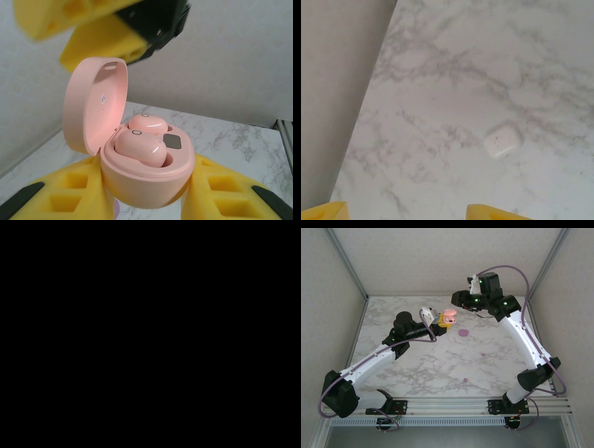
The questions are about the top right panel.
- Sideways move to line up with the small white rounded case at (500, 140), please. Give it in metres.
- right 0.147m
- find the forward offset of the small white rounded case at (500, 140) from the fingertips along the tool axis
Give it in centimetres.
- 31.9cm
